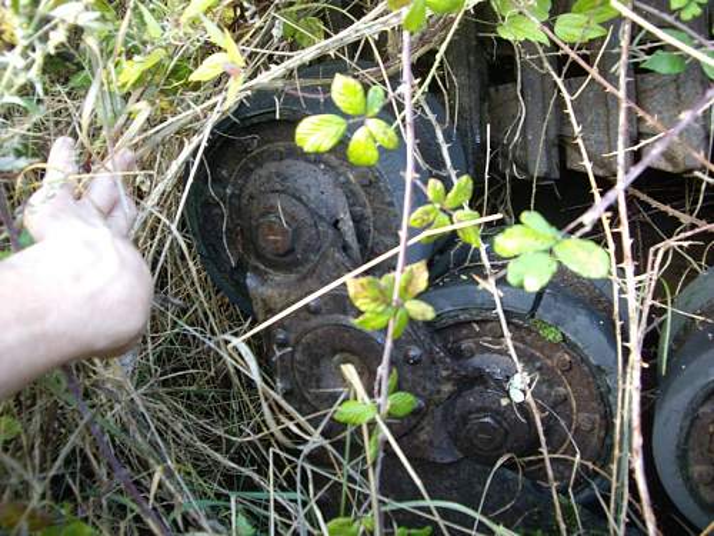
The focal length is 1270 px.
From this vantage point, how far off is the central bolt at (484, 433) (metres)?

1.33 metres or so.

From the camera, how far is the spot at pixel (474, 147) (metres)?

The camera is 1.50 metres from the spot at pixel (474, 147).

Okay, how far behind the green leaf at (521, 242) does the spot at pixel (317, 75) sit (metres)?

The gap is 0.39 metres.

